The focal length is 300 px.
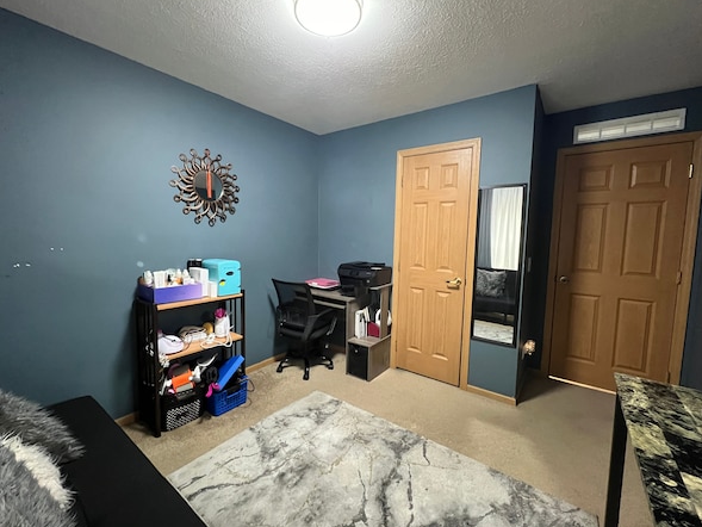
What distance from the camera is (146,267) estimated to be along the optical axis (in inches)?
83.1

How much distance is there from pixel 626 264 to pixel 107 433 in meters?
3.75

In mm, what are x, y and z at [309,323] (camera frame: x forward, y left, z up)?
(2696, 385, -541)

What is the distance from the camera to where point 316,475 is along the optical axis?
168cm

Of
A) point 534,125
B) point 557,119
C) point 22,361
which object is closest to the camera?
point 22,361

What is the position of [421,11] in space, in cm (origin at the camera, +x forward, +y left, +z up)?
(150, -36, 130)

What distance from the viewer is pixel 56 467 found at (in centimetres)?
92

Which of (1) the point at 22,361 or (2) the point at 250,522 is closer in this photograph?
(2) the point at 250,522

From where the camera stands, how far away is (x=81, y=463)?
1.14 meters

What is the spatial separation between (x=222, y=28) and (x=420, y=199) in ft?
6.45

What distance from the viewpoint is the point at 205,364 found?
7.33 feet

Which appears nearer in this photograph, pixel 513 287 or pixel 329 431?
pixel 329 431

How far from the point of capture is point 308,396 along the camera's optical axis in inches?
98.5

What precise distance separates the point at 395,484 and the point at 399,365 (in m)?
1.45

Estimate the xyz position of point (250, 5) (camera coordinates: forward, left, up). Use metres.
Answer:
(1.45, 0.51, 1.31)

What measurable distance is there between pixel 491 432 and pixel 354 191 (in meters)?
2.46

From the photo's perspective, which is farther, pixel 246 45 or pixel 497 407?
pixel 497 407

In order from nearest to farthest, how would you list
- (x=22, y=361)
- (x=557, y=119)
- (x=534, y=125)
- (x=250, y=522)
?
(x=250, y=522), (x=22, y=361), (x=534, y=125), (x=557, y=119)

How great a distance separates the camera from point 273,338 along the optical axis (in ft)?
10.2

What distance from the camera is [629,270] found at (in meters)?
2.60

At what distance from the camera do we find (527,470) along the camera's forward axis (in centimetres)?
178

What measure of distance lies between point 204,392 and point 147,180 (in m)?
1.60

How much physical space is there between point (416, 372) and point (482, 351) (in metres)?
0.69
